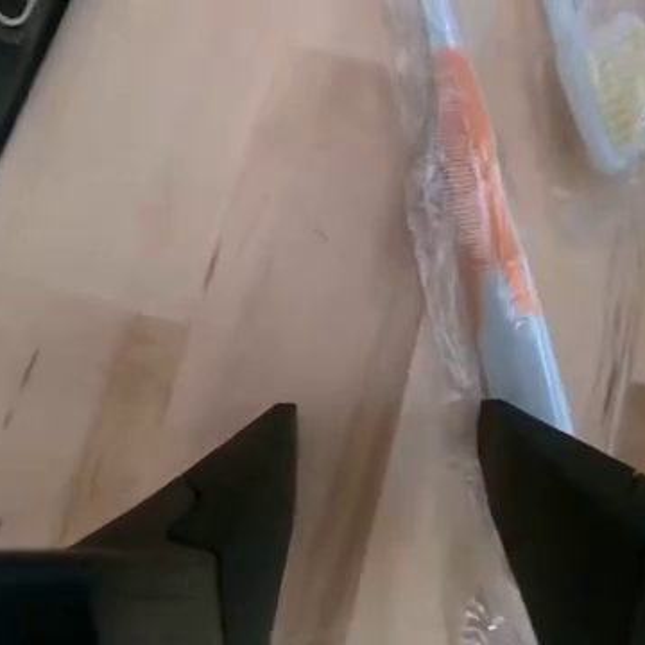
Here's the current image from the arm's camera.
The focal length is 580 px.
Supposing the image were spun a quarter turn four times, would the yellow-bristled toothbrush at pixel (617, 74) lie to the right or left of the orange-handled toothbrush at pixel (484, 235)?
right

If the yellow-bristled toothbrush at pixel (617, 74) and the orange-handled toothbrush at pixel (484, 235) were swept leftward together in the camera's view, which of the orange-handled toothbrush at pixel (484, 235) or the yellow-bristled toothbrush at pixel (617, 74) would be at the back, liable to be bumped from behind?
the yellow-bristled toothbrush

